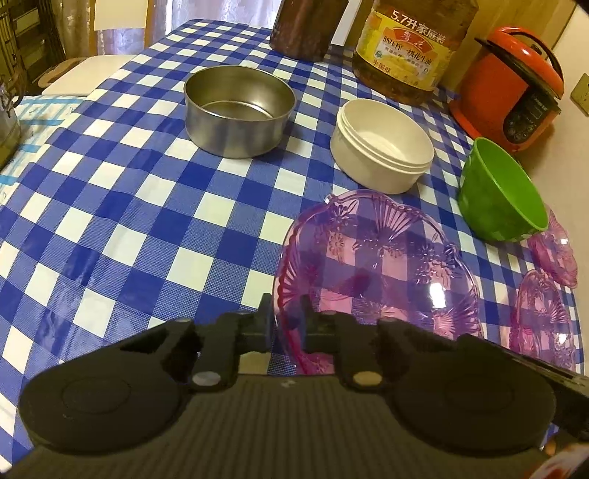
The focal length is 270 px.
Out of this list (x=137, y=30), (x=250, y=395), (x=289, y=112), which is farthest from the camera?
(x=137, y=30)

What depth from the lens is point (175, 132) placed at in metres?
0.252

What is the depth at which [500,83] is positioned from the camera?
331mm

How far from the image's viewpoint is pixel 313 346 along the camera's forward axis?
0.093 m

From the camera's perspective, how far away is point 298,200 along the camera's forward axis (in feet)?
0.804

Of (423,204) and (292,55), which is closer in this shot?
(423,204)

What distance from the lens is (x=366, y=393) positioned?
5.4 centimetres

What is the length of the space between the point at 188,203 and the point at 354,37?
535 mm

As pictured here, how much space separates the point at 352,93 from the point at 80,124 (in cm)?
39.1

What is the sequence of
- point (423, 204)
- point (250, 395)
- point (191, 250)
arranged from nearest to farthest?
1. point (250, 395)
2. point (191, 250)
3. point (423, 204)

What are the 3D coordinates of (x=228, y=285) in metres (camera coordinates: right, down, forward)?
(-0.041, 0.037, 0.186)

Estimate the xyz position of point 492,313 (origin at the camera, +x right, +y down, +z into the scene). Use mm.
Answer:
(225, 88, 229)

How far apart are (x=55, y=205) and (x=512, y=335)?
18.90 inches

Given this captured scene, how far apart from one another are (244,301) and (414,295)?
14.2cm

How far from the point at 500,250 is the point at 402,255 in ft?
0.650

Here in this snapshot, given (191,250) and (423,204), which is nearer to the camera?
(191,250)

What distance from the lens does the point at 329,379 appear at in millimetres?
60

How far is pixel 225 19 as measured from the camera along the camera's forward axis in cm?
107.8

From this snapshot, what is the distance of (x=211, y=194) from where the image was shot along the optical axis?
224 millimetres

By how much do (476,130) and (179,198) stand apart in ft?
1.815

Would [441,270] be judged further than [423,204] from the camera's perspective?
No

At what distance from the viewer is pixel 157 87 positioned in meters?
0.288

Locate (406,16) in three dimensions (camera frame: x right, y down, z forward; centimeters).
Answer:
(18.3, -33.4, 29.2)
